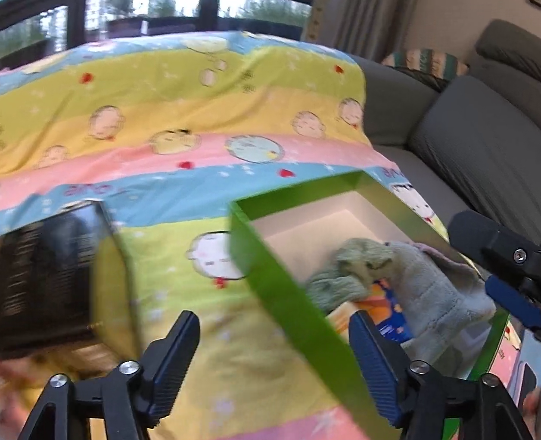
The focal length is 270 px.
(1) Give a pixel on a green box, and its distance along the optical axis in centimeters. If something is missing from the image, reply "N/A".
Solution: (291,299), 19.1 cm
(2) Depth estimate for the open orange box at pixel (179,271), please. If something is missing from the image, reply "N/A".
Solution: N/A
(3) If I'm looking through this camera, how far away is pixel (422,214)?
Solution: Approximately 43.2 cm
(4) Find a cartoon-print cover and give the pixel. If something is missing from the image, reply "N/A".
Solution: (175,157)
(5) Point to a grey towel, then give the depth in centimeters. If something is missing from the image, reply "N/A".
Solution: (429,291), 20.7 cm
